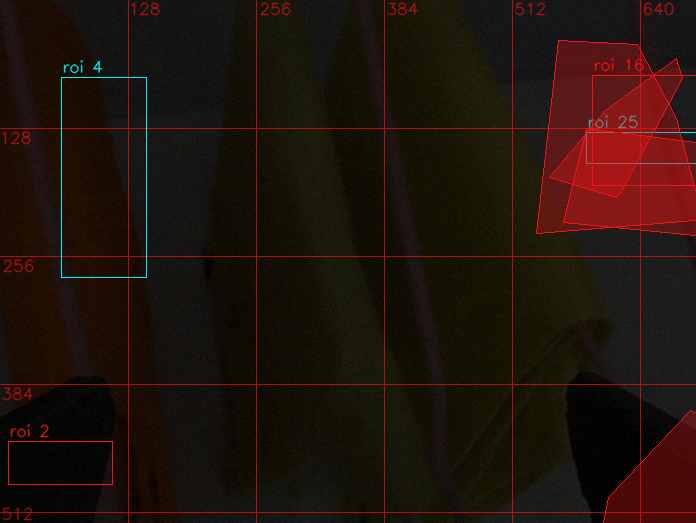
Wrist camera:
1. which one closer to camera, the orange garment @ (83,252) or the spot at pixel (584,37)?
The orange garment @ (83,252)
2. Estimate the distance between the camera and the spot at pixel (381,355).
11.3 inches
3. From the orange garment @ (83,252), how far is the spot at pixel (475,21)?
22.3 inches
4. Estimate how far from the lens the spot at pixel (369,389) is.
10.9 inches
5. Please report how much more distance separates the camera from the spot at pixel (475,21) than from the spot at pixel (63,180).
17.6 inches
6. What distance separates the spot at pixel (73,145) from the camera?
13.3 inches
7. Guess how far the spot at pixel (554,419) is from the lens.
14.2 inches
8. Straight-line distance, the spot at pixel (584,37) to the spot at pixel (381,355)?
25.8 inches
